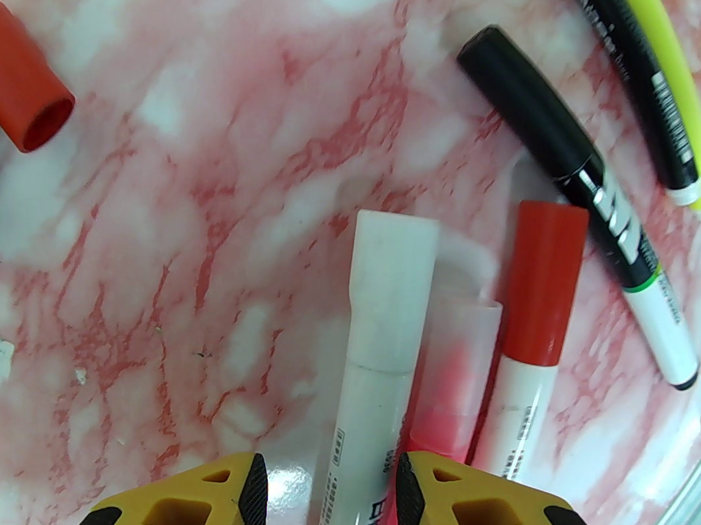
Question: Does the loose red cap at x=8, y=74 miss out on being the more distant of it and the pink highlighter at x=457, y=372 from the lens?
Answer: Yes.

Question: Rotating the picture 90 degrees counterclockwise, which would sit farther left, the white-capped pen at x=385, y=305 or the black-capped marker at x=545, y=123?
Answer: The black-capped marker.

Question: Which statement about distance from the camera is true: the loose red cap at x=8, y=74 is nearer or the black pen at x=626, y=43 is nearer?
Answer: The loose red cap is nearer.

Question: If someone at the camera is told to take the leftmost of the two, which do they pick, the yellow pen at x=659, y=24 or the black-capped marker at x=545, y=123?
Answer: The black-capped marker.

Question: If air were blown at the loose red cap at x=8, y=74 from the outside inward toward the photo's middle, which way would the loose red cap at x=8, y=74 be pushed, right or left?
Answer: Right.

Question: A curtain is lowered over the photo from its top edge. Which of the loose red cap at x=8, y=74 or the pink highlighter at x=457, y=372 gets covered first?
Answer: The loose red cap.

